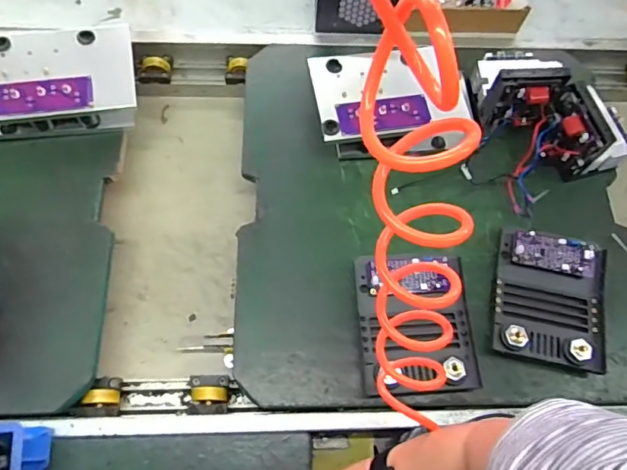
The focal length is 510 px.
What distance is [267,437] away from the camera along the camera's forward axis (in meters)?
0.65

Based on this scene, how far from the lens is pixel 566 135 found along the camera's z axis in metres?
0.76

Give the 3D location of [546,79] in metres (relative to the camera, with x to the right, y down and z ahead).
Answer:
(0.335, -0.224, 0.740)

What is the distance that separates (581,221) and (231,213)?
563 mm

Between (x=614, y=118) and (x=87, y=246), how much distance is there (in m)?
0.81

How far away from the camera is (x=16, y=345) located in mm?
667

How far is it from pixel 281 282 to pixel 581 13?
778 mm

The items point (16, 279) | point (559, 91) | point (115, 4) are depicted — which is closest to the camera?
point (16, 279)

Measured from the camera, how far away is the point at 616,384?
0.70m

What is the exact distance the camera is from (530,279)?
72.7 centimetres

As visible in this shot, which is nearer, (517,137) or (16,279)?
(16,279)

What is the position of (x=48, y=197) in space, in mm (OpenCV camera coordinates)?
(-382, -54, 741)

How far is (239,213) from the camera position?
860mm

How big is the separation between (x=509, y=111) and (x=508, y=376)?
0.40 meters

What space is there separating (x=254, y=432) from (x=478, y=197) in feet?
1.55

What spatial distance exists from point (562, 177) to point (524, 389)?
33.9 centimetres

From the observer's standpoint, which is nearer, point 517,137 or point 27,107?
point 27,107

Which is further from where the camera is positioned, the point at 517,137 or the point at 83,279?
the point at 517,137

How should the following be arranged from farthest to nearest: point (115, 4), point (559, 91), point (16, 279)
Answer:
point (115, 4) → point (559, 91) → point (16, 279)

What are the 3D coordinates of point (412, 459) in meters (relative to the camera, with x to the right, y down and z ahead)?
(0.094, 0.213, 0.482)

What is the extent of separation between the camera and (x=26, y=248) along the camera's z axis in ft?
2.32

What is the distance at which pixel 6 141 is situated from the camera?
78.2 centimetres

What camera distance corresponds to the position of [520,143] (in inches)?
32.21
